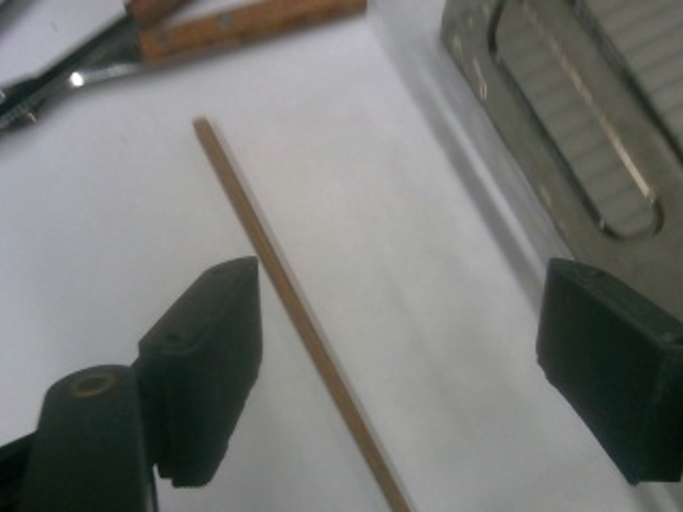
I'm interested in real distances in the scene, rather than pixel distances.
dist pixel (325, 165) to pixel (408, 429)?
0.109 m
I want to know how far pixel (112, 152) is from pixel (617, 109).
0.187 m
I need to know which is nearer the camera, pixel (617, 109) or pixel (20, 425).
pixel (617, 109)
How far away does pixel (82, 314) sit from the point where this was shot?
0.187 m
